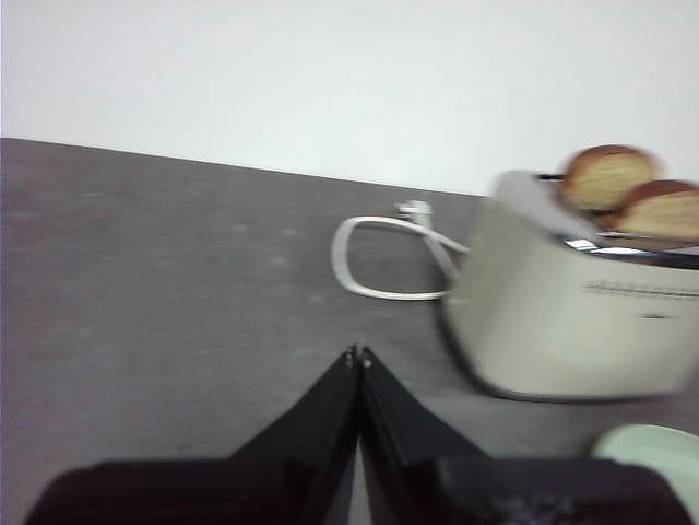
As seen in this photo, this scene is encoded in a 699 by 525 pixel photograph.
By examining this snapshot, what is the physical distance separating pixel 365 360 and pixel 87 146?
0.758 meters

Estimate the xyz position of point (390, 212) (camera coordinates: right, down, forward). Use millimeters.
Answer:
(52, -78, 770)

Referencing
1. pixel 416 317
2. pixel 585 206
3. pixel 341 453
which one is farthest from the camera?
pixel 416 317

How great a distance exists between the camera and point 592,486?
5.3 centimetres

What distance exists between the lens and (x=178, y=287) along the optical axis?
51.6 centimetres

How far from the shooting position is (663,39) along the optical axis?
0.824 m

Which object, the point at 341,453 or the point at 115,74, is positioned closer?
the point at 341,453

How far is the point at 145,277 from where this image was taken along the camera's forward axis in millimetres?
518

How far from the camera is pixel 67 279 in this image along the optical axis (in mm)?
491

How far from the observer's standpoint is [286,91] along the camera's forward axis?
74.5cm

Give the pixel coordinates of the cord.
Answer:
(341, 255)

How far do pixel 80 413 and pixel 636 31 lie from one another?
92.8 centimetres

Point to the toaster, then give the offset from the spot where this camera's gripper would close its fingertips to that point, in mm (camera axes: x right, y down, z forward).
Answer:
(569, 316), offset (175, 17, 276)

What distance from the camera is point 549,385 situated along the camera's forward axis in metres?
0.458

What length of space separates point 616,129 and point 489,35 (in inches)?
12.70

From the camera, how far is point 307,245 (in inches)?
25.09

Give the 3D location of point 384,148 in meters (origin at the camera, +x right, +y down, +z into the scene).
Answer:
(0.047, -0.192, 0.830)

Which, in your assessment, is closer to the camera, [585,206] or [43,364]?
[43,364]

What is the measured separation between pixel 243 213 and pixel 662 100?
76.8 cm
